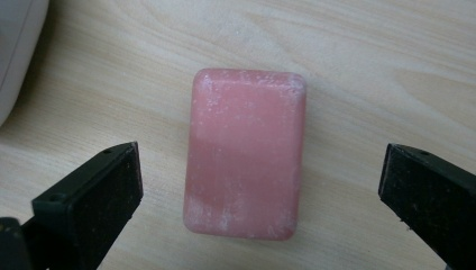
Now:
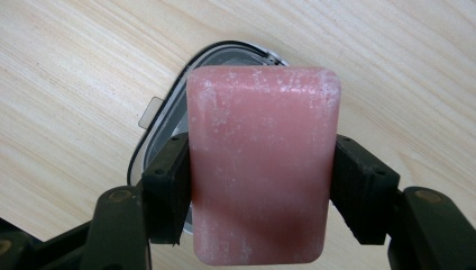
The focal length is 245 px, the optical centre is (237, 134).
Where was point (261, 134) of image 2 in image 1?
moved
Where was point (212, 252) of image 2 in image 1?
moved
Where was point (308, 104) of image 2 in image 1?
moved
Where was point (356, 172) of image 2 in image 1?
on the gripper
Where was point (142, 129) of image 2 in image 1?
out of view
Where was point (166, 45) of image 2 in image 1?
out of view
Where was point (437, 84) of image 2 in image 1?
out of view
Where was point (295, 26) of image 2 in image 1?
out of view
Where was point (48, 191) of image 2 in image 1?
out of view
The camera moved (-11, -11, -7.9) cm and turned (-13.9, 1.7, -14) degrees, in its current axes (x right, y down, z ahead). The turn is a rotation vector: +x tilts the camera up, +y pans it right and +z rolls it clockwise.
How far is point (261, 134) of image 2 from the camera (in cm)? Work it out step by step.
In image 1: it moved, so can't triangulate
Depth by eye ≈ 7.9 cm
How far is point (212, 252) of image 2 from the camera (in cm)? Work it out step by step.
In image 1: it moved, so can't triangulate
Depth by eye ≈ 9.0 cm
